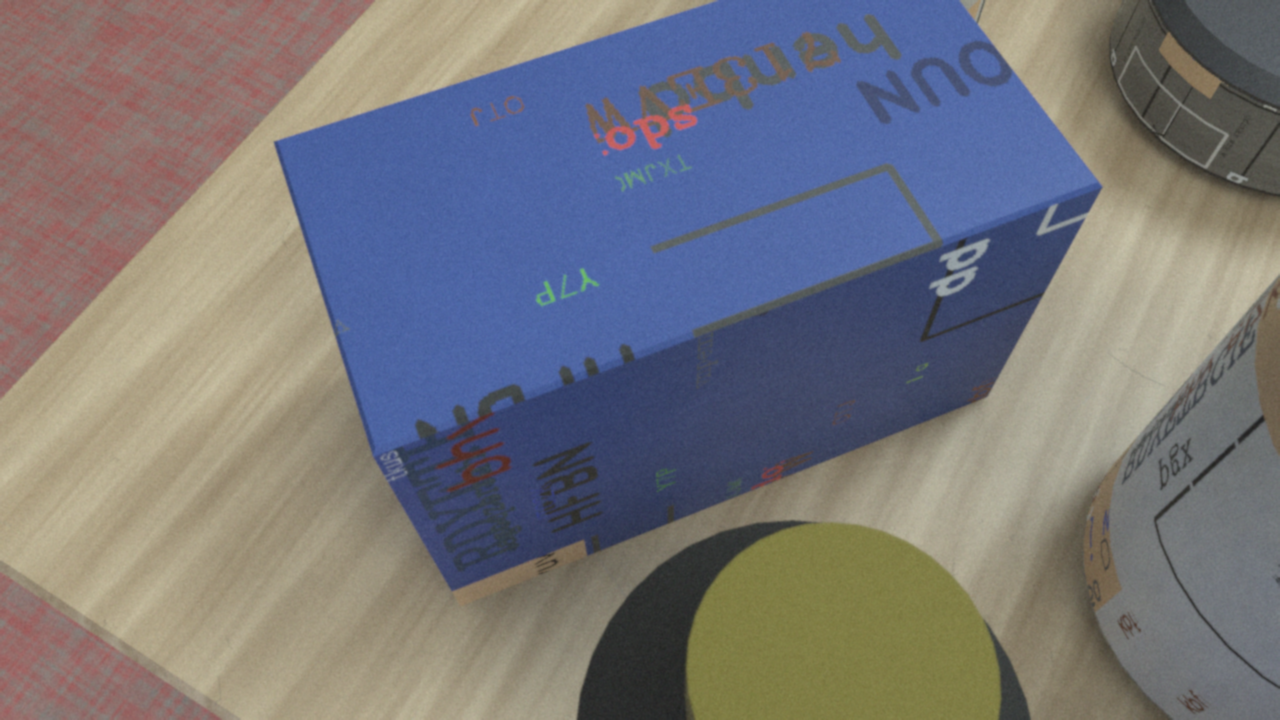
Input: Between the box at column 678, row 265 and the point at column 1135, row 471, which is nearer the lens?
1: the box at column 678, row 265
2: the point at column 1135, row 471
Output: 1
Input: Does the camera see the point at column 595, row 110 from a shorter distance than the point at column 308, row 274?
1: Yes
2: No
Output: 1
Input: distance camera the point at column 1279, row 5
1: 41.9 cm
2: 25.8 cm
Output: 2
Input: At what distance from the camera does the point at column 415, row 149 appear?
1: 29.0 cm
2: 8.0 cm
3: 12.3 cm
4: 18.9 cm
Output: 4
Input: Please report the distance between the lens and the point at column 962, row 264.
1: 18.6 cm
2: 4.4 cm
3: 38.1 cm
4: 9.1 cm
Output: 1
